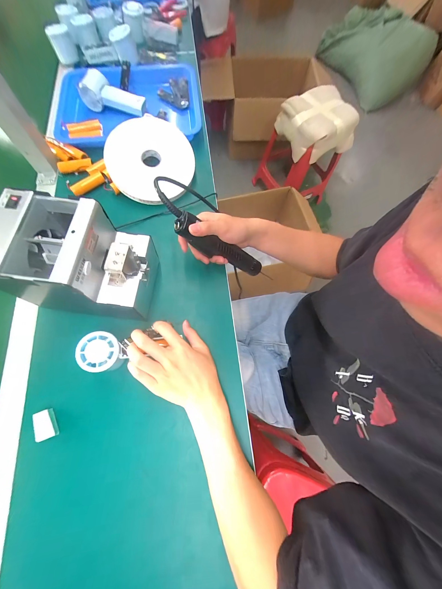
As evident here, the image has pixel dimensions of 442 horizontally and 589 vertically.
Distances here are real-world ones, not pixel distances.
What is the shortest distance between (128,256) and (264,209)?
36.20 inches

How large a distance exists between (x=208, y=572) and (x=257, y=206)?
3.725 feet

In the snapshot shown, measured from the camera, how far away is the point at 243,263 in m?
0.42

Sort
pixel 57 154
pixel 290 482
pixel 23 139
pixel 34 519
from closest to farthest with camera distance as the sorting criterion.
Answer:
pixel 34 519
pixel 23 139
pixel 57 154
pixel 290 482

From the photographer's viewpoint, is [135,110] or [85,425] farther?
[135,110]

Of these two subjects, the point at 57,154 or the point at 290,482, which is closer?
the point at 57,154

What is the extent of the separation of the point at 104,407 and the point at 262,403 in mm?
351

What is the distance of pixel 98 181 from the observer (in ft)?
1.52

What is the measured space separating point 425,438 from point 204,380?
0.723 feet

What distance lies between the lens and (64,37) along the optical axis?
592 millimetres

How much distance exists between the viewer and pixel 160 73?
0.59 m

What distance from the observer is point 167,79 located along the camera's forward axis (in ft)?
1.93

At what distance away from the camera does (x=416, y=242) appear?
75 millimetres

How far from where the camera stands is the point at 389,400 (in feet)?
0.67

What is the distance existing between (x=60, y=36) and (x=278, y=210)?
0.92 meters

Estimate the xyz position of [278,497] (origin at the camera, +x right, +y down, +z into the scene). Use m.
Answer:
(0.140, 0.508, 0.498)

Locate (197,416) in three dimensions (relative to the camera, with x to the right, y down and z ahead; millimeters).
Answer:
(-34, 170, 277)

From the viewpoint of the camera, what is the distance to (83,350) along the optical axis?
286mm

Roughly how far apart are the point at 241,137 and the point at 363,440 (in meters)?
1.53

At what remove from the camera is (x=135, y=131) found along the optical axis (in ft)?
1.48

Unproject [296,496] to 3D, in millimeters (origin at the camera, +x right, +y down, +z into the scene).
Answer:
(184, 506, 501)

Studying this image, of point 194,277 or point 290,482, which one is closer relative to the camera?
point 194,277

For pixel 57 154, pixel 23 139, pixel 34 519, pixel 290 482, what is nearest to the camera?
pixel 34 519
